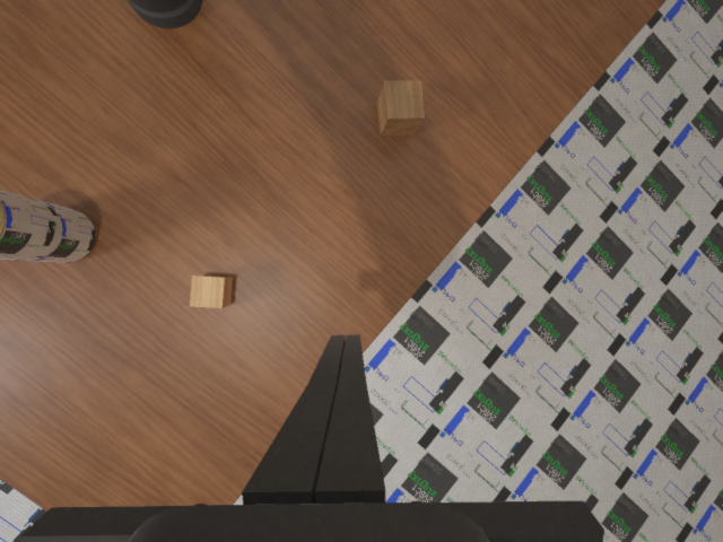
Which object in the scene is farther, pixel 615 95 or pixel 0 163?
pixel 615 95

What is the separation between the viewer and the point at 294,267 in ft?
1.39

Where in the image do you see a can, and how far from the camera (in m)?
[42,230], 0.310 m

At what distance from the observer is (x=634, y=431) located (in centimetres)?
121.8

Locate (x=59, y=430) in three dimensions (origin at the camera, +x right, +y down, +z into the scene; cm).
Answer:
(-36.6, 19.3, 38.0)

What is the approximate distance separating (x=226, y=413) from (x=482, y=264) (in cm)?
97.7

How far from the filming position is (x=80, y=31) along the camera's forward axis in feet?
1.28

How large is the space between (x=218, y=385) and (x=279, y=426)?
9.6 cm

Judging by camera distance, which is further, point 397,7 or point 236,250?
point 397,7

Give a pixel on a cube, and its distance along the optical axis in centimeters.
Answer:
(400,107), 39.7 centimeters

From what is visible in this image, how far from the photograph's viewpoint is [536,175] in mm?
1173

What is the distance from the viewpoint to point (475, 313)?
1131mm

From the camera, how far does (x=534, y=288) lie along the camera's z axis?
1.17 meters

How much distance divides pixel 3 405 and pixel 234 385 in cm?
26.1

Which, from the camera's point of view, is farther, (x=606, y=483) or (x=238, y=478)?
(x=606, y=483)

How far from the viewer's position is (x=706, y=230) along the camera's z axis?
4.194ft

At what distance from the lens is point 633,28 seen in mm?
503

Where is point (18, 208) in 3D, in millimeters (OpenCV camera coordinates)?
(-315, -58, 288)

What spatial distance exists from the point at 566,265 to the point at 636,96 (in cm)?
74.0

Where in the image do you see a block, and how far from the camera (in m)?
(210, 291), 0.372 m
